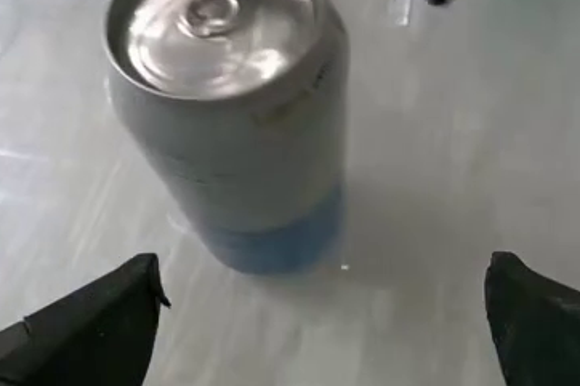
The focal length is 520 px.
### Where's the can at (226, 28) relative to the claw, left or right?
left

### Looking down the gripper's axis, how far ahead of the tips is the can at (226, 28) (cm)?
2.6

### As viewed from the wrist camera, by how much is the can at (226, 28) above or below the gripper's line (cm)? Positive means down.
-5.0

